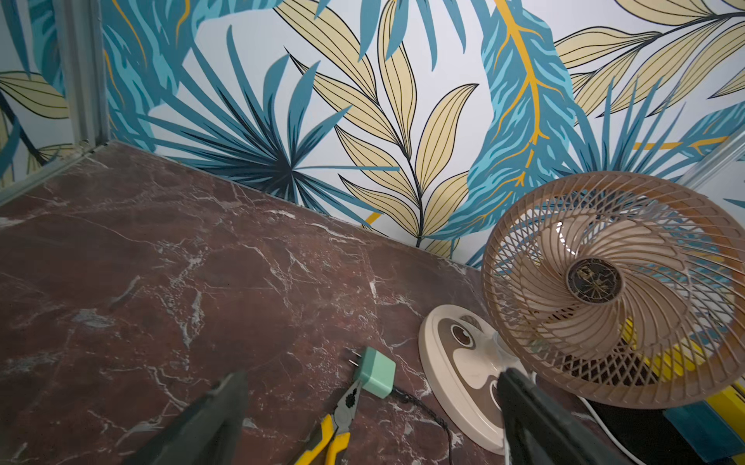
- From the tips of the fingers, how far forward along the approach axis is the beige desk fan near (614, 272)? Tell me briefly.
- 0.192 metres from the fingertips.
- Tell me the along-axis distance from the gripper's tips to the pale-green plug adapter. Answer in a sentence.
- That'd be 0.155 metres.
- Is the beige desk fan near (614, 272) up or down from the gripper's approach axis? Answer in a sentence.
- You'd move down.
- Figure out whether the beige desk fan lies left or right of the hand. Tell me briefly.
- Right, judging by the image.
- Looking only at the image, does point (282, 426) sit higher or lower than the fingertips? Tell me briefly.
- In the image, point (282, 426) appears lower than the fingertips.
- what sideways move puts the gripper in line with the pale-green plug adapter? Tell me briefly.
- About 0.006 metres to the right, I think.
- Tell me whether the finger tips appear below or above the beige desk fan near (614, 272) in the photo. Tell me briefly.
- In the photo, the finger tips are below the beige desk fan near (614, 272).
